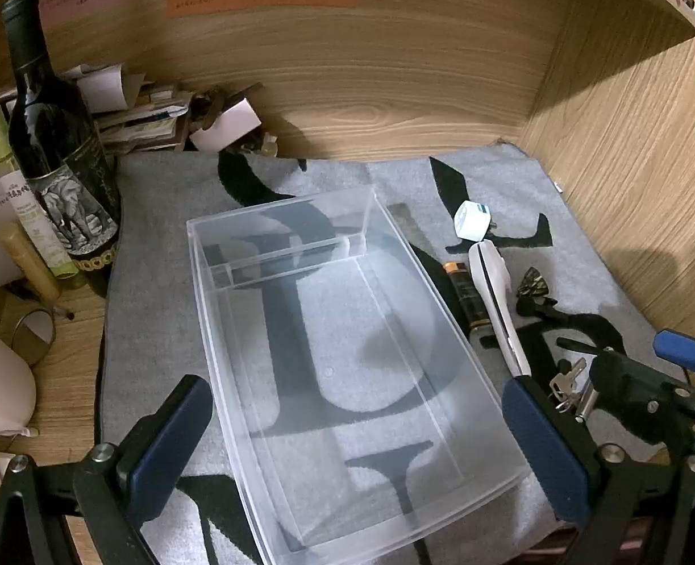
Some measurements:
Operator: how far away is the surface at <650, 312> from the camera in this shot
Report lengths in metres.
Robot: 0.322 metres
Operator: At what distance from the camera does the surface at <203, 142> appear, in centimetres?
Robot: 31.5 centimetres
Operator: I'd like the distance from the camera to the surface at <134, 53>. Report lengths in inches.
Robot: 10.4 inches
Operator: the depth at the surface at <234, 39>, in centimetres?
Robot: 29.8 centimetres
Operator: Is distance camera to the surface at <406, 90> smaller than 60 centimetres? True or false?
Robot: true
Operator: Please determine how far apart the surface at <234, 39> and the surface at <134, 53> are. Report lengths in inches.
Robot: 4.5 inches
